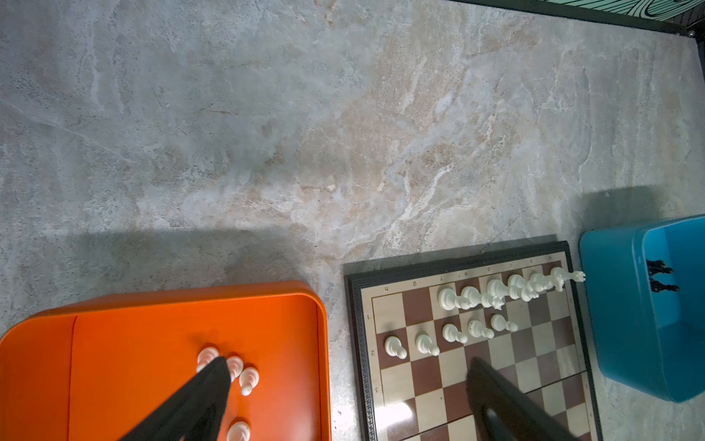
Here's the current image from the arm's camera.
1. Where should a robot be, right or left of the orange tray near (x=96, y=359), to push it away from the side edge of the picture it's nearest?
left
2. Which direction, left or right, do you sweep the pawn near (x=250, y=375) to get it closer to the gripper, as the camera sees it?
right
